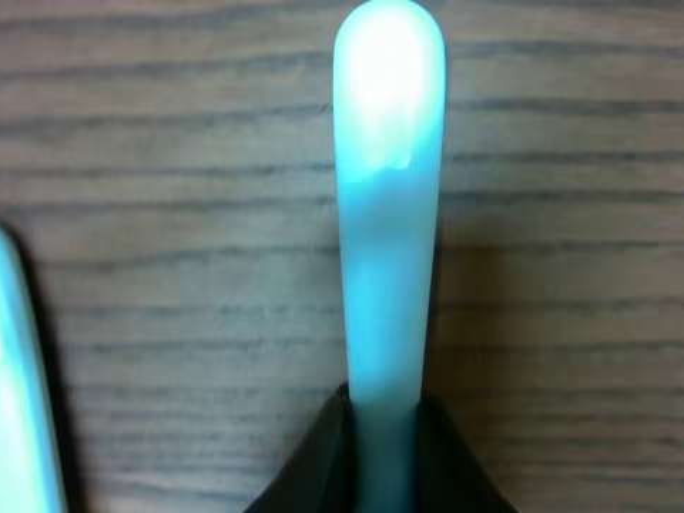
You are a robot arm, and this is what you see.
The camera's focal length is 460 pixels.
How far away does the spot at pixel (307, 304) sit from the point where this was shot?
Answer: 9.9 cm
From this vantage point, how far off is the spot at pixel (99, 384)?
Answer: 10.4 cm
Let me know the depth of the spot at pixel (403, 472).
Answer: 8.9 cm
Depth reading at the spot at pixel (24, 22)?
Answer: 10.3 cm
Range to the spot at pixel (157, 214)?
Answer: 10.1 cm
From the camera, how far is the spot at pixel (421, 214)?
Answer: 8.8 cm
